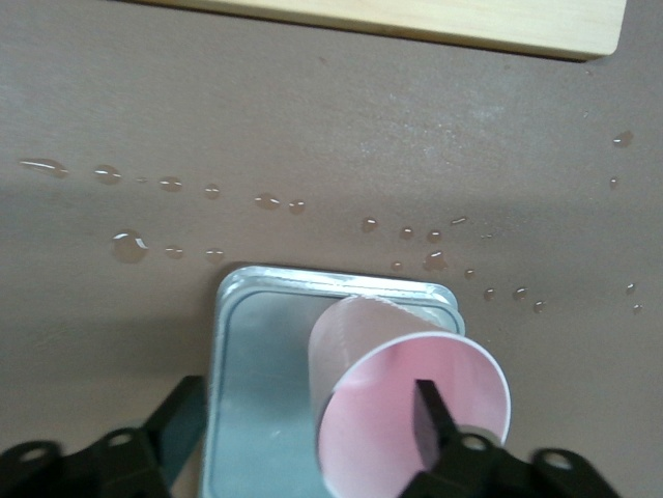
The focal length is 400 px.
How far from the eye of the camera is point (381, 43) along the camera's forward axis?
22.9 centimetres

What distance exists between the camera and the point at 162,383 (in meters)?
0.25

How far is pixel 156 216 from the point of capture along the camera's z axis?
229 millimetres

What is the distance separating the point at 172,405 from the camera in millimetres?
128

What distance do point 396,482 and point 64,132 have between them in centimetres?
23.6

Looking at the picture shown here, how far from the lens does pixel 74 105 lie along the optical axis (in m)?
0.21

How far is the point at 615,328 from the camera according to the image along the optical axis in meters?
0.30

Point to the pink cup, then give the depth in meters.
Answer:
[375,420], 0.201 meters

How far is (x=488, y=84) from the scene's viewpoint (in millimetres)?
244

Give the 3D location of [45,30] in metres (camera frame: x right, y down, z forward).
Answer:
(-0.145, -0.111, 0.200)

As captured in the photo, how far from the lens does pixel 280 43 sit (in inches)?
8.65

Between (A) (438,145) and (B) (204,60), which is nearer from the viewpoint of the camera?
(B) (204,60)

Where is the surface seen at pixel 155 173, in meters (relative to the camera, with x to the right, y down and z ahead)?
(-0.100, -0.044, 0.223)

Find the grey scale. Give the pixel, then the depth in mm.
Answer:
(260, 394), 222 mm

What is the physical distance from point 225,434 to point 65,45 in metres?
0.22

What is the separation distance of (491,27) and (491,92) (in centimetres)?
3.6

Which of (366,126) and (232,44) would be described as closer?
(232,44)

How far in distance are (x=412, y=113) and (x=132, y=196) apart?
170 mm

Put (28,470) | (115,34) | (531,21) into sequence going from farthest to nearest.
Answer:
1. (531,21)
2. (115,34)
3. (28,470)
